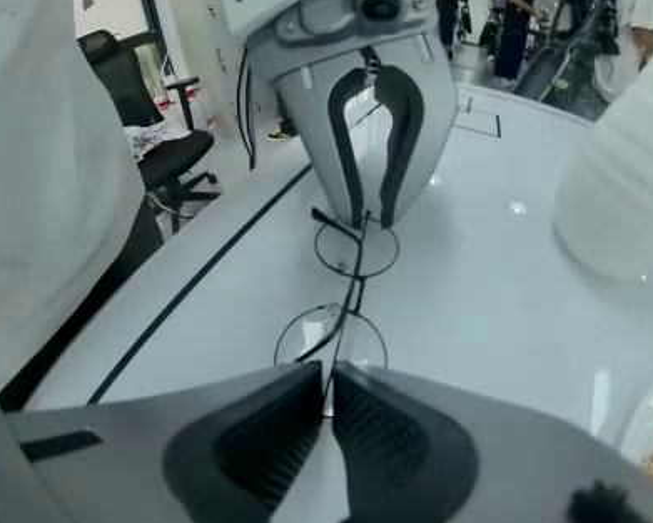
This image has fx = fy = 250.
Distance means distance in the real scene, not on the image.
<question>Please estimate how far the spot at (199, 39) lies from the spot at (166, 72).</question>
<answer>0.463 m</answer>
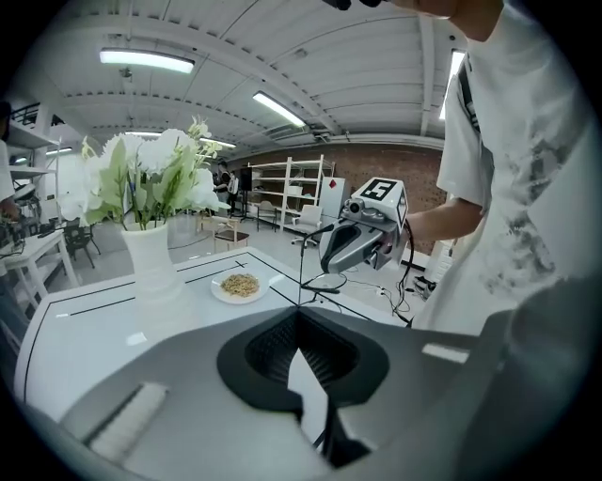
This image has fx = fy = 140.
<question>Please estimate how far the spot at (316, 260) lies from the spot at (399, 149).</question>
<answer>3.065 m</answer>
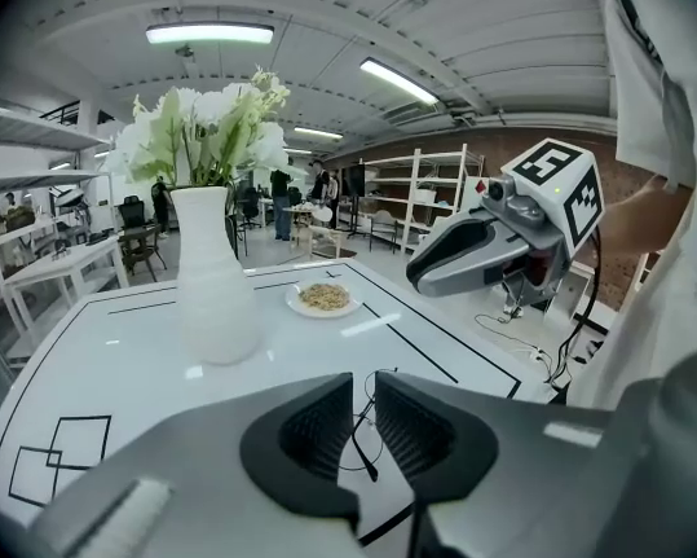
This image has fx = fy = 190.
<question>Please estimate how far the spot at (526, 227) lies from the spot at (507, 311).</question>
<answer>2.426 m</answer>
